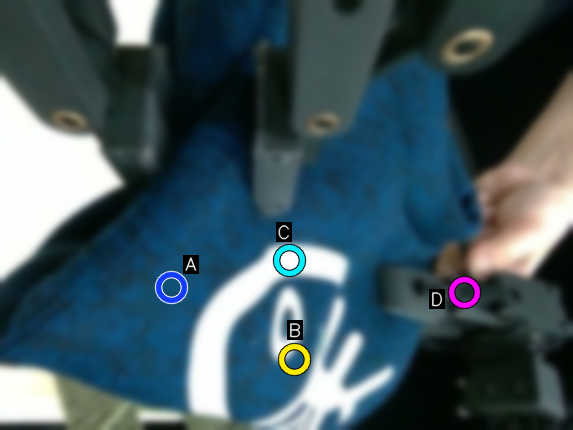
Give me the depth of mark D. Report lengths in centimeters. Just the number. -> 21.2
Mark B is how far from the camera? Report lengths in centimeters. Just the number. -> 13.1
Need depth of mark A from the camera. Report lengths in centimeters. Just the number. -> 7.9
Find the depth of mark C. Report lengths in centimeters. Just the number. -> 11.1
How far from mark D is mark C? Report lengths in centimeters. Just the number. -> 14.0
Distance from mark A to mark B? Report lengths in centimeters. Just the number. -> 6.7
